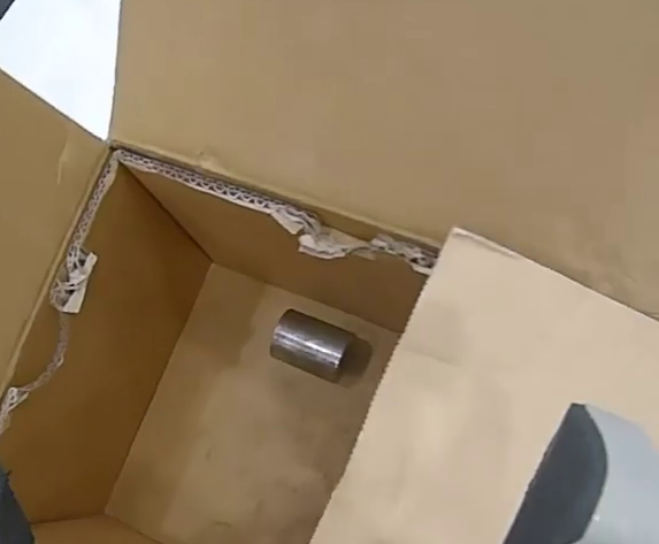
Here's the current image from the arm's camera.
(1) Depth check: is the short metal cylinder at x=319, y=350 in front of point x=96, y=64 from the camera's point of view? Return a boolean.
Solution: True
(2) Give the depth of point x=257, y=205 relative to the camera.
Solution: 28.6 centimeters.
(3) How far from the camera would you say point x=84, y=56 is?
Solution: 54.2 centimeters.
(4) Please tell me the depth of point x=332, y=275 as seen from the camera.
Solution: 34.4 centimeters.
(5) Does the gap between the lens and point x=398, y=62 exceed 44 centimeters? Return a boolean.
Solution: False
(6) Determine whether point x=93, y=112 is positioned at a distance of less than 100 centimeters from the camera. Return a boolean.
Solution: True
